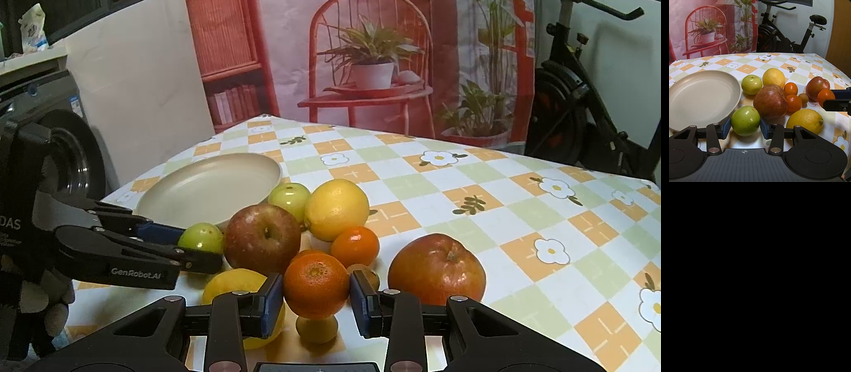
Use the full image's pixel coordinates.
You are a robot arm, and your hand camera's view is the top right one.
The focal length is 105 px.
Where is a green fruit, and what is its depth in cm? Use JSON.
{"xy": [745, 121], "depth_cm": 13.8}
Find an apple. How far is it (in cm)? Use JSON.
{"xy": [770, 100], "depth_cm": 16.0}
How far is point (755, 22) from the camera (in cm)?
105.3
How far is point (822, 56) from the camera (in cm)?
108.1
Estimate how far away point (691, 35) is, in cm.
62.7
